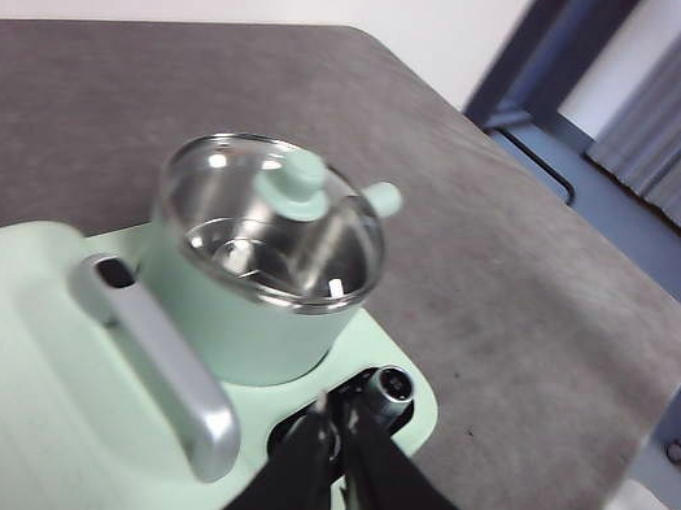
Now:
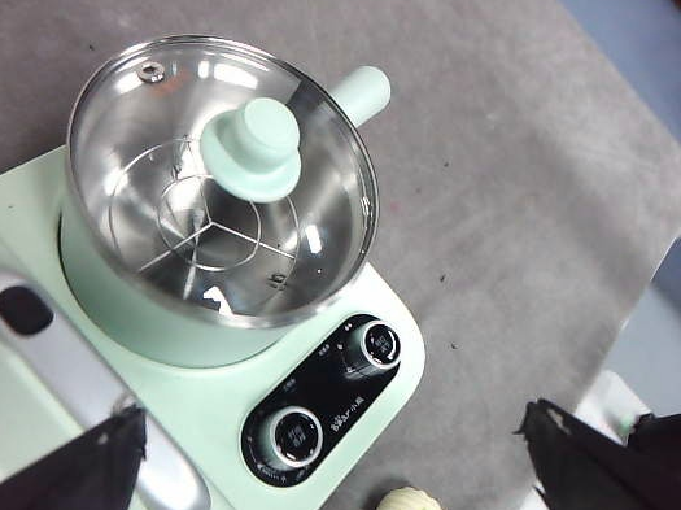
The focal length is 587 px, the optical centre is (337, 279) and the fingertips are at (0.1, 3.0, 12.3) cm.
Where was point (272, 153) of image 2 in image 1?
[309, 180]
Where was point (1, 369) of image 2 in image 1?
[87, 334]
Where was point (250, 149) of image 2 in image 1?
[293, 179]
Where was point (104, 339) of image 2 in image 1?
[177, 333]
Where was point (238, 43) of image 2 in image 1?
[284, 143]
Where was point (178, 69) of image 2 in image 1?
[238, 160]
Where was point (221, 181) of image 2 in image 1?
[269, 211]
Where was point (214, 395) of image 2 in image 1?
[249, 405]
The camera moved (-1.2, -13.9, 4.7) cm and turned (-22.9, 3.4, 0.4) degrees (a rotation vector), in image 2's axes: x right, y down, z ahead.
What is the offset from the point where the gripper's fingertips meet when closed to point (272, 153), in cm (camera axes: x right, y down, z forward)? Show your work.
In image 1: (309, 180)
Lens distortion: small
Corrected for the turn = (309, 180) rotated by (22.9, -3.4, -0.4) degrees = (264, -96)
Disparity in y = -96 - 153 = -249 px
Pixels from centre = -96 - 279 = -375 px
Depth = (focal length × move down - pixels from centre × move ahead) / disparity = (587 × (-13.9) - (-375) × 4.7) / (-249) = (-8159.3 - (-1762.5)) / (-249) = -6396.8 / (-249) = 25.7 cm
Right of the camera = (x - centre x) × depth / focal length = (272 - 337) × 25.7 / 587 = -2.8 cm
Down from the camera = (y - centre y) × depth / focal length = (153 - 279) × 25.7 / 587 = -5.5 cm
From the fingertips = (right, down, depth) - fingertips = (-2.8, -5.5, 25.7) - (0.1, 3.0, 12.3) = (-2.9, -8.5, 13.4) cm
Between the fingers? no
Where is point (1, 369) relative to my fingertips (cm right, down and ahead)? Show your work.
In image 1: (87, 334)
Lens distortion: small
Corrected for the turn = (87, 334) rotated by (22.9, -3.4, -0.4) degrees = (32, 94)
Disparity in y = 94 - 369 = -275 px
Pixels from centre = 94 - 279 = -185 px
Depth = (focal length × move down - pixels from centre × move ahead) / disparity = (587 × (-13.9) - (-185) × 4.7) / (-275) = (-8159.3 - (-869.5)) / (-275) = -7289.8 / (-275) = 26.5 cm
Right of the camera ≈ -15.0 cm
Down from the camera ≈ 4.0 cm
From the fingertips = (right, down, depth) - fingertips = (-15.0, 4.0, 26.5) - (0.1, 3.0, 12.3) = (-15.1, 1.0, 14.2) cm
Between the fingers? no
